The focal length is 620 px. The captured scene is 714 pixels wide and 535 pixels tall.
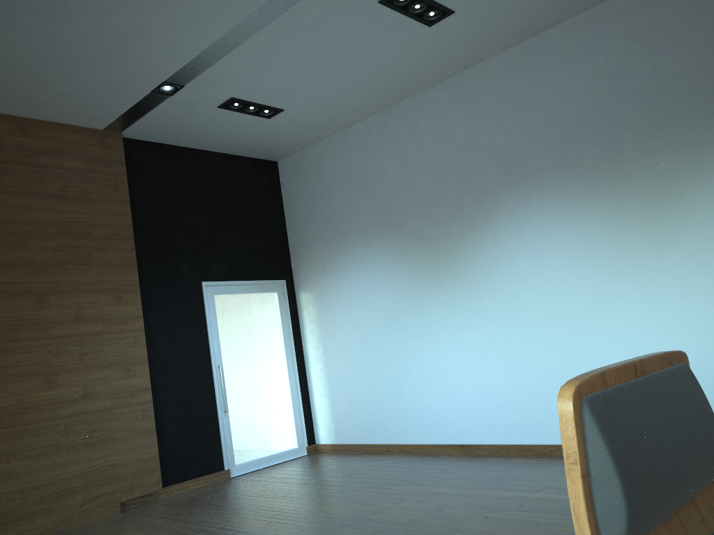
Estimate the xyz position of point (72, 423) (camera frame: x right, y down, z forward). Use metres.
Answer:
(-2.54, 1.14, 5.52)

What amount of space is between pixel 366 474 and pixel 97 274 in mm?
3190

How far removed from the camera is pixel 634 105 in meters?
4.93

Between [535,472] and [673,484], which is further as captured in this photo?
[535,472]

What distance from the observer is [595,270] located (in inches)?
205

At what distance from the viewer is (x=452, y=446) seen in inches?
245

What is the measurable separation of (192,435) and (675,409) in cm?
615

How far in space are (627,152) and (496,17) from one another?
5.04ft

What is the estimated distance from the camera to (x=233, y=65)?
5240 mm

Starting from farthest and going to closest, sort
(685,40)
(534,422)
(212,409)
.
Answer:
(212,409) > (534,422) > (685,40)

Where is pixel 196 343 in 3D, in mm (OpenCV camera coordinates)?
(-1734, 516, 6665)

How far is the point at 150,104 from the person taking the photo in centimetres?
578

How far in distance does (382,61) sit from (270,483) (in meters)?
4.14

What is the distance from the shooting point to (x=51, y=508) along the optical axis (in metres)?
5.28

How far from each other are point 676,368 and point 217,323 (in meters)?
6.32

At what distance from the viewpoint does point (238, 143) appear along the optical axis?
7113 millimetres

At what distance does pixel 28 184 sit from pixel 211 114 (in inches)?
71.6

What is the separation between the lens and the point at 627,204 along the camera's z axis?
5.00 m

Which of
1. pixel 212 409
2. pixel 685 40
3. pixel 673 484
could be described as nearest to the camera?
pixel 673 484

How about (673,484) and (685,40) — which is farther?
(685,40)

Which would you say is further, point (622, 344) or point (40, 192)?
point (40, 192)

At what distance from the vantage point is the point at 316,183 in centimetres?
747

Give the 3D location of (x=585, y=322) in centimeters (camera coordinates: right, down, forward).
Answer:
(195, 22, 527)
